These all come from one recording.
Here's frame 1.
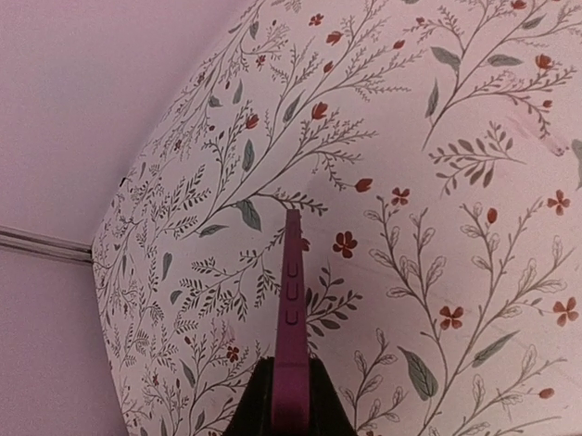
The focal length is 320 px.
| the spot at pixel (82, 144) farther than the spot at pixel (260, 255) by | 16 centimeters |
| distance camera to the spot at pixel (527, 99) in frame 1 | 14 centimeters |
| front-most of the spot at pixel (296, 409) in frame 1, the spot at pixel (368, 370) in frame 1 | the spot at pixel (296, 409) in frame 1 |
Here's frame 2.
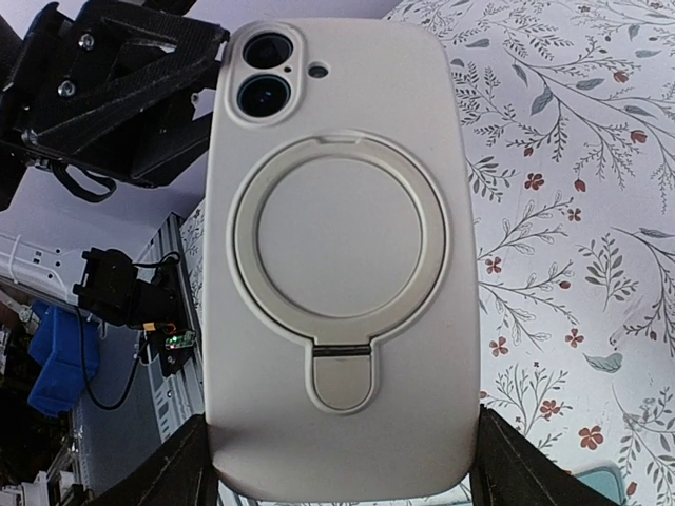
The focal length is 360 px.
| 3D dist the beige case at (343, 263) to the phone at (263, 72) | 6 centimeters |
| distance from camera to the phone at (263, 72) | 10 centimeters |
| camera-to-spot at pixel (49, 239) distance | 54 centimeters |
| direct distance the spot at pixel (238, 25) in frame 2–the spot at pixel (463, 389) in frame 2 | 59 centimeters |
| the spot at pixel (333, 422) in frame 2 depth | 8 centimeters |
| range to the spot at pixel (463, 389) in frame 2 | 9 centimeters |
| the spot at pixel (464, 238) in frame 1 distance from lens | 15 centimeters |
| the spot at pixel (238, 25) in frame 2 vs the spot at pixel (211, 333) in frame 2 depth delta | 39 centimeters |
